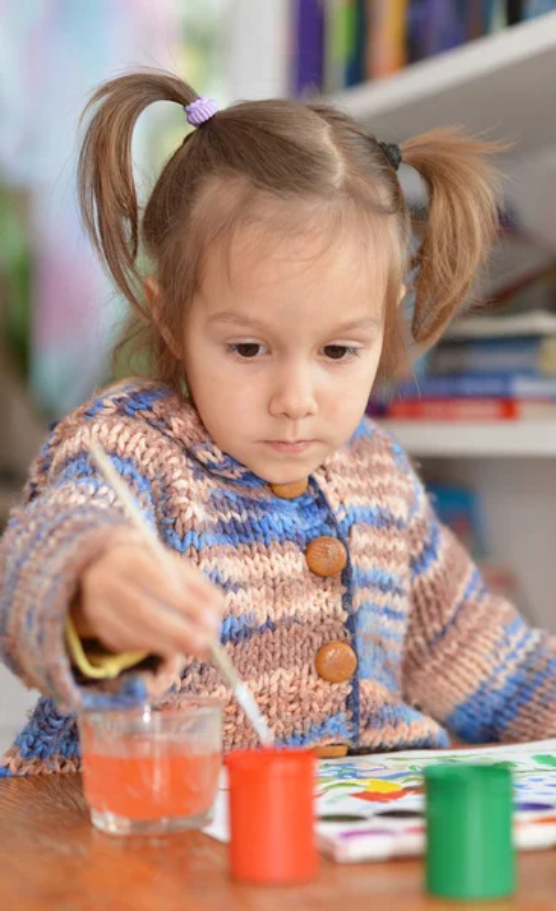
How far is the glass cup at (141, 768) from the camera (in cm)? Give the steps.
Edge pixels: (81, 768), (221, 768)
Actual size: about 5.0 cm
Size in pixels = 221 - 81 = 140 px
Focal length: about 2100 px
Depth = focal length * actual size / size in pixels = 2100 * 5.0 / 140 = 75.0 cm
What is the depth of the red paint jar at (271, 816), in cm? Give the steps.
Edge pixels: (270, 748), (276, 885)
Actual size: about 4.5 cm
Size in pixels = sqrt((276 - 270)^2 + (885 - 748)^2) = 137 px
Depth = focal length * actual size / size in pixels = 2100 * 4.5 / 137 = 69.0 cm
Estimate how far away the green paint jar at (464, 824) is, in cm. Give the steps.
Edge pixels: (464, 763), (465, 901)
Actual size: about 4.4 cm
Size in pixels = sqrt((465 - 464)^2 + (901 - 763)^2) = 138 px
Depth = focal length * actual size / size in pixels = 2100 * 4.4 / 138 = 67.0 cm
